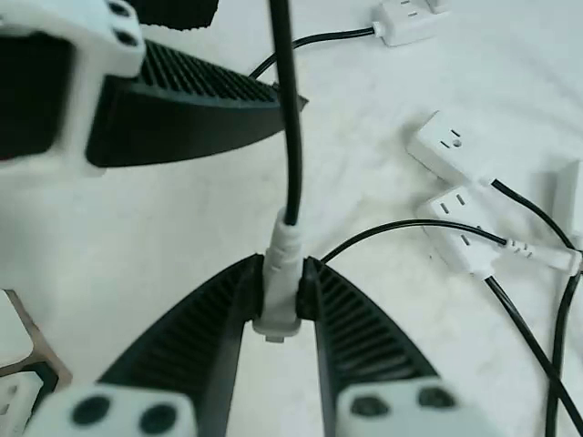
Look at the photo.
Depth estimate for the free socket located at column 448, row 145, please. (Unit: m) 0.274
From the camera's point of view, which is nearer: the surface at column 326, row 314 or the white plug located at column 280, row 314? surface at column 326, row 314
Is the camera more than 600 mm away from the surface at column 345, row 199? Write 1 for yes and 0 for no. 0
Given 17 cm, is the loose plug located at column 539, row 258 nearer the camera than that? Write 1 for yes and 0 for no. 0
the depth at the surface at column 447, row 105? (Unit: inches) 11.8
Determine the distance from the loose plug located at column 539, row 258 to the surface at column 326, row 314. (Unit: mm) 210
